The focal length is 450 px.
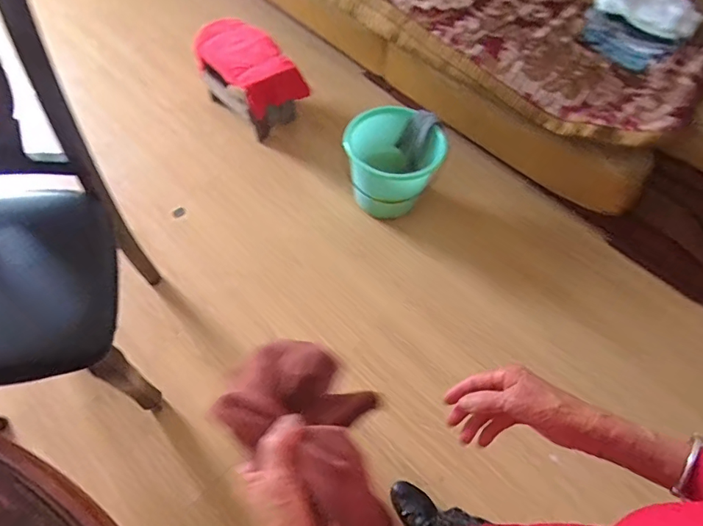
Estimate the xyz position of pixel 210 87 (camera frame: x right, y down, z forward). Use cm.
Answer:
(-53.8, -66.9, 172.8)

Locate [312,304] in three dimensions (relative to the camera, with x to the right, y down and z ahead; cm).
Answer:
(-12.3, 13.0, 141.4)

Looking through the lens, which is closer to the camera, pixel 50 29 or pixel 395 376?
pixel 395 376

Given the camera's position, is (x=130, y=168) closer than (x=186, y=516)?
No

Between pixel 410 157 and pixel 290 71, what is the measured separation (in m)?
0.497

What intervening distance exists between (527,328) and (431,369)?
1.174ft

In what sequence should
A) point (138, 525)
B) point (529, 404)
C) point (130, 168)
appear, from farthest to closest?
point (130, 168), point (138, 525), point (529, 404)

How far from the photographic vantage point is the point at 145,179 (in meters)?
1.568

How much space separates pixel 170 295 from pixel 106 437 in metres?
0.421

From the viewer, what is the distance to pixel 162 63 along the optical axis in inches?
77.49

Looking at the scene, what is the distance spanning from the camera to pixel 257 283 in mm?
1448

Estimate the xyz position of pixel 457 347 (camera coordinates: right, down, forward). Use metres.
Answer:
(0.320, 0.255, 1.361)

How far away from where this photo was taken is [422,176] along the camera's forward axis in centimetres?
129.7

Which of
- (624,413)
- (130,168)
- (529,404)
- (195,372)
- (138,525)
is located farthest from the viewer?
(130,168)

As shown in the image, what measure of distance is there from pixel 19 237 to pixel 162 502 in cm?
71.5

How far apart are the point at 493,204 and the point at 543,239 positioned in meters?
0.205

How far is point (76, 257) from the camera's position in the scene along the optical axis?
101.5 cm

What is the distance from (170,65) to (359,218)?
1.145 m

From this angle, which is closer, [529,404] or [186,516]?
[529,404]

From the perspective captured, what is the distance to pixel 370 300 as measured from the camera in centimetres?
142.7

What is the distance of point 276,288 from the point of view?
56.71 inches

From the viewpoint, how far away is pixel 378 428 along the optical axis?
1243 mm

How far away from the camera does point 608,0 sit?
4.912 feet
